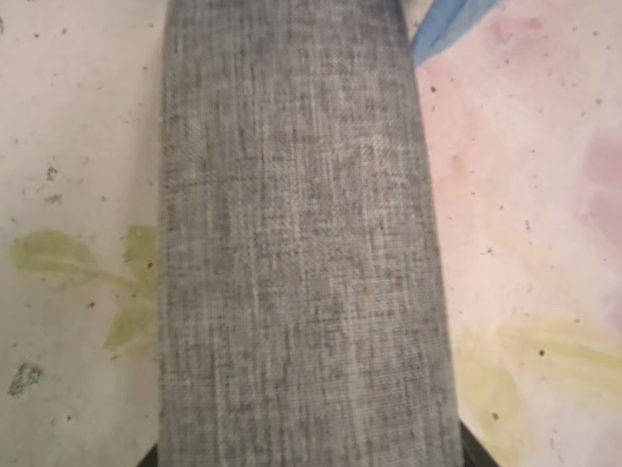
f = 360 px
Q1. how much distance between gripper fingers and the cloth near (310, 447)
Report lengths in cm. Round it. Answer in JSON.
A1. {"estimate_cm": 4}

